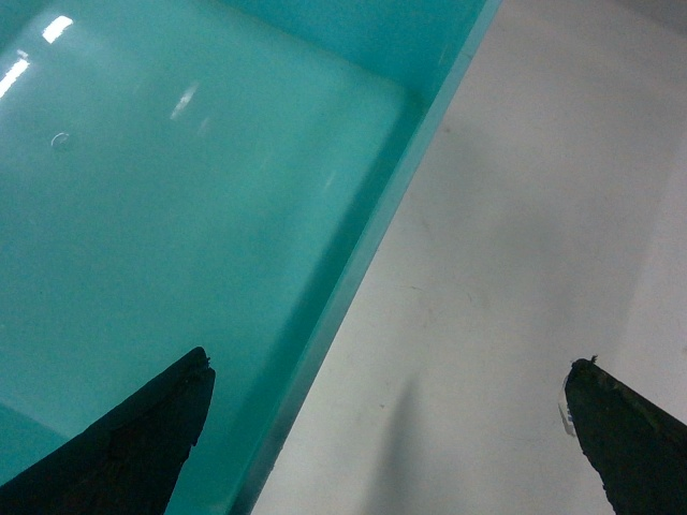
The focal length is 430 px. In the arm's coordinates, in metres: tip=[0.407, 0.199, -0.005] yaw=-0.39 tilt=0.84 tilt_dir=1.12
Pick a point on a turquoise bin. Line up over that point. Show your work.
Turquoise bin: at (210, 158)
Going straight down, the gripper lands at: (357, 381)
Offset right in the picture ≈ -0.074 m
Offset up in the picture ≈ 0.104 m
Picture right, in the arm's axes = (cos(yaw), sin(yaw)) = (cos(-0.39), sin(-0.39)) = (0.925, -0.380)
Picture up, in the arm's axes = (-sin(yaw), cos(yaw)) = (0.380, 0.925)
Move = offset right × picture right + offset up × picture up = -0.074 × (0.925, -0.380) + 0.104 × (0.380, 0.925) = (-0.029, 0.124) m
New position = tip + move = (0.407, 0.199) + (-0.029, 0.124) = (0.378, 0.323) m
Distance to move = √((-0.029)² + 0.124²) = 0.127 m
Lined up before the move (within 0.02 m)? 0.127 ≥ 0.02, so no
